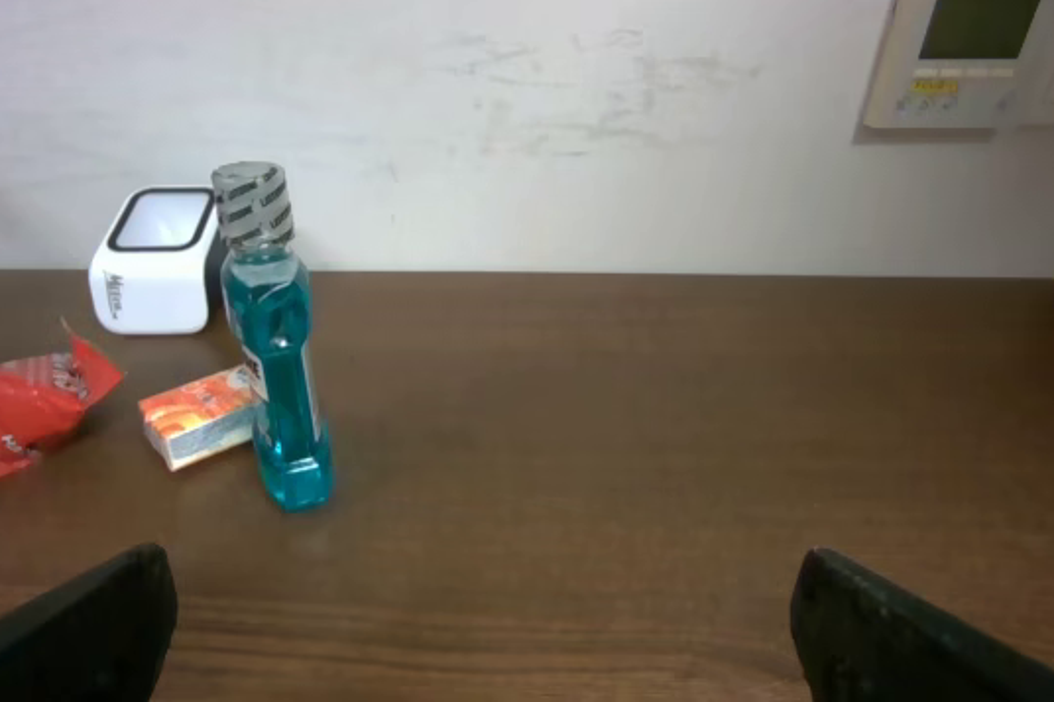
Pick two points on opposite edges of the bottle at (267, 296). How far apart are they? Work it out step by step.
Real size: about 17.7 cm
Endpoints: (245, 161), (303, 508)
Size in the image = sqrt((303 - 245)^2 + (508 - 161)^2) = 352 px
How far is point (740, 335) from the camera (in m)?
0.52
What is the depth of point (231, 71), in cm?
54.7
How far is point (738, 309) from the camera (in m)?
0.56
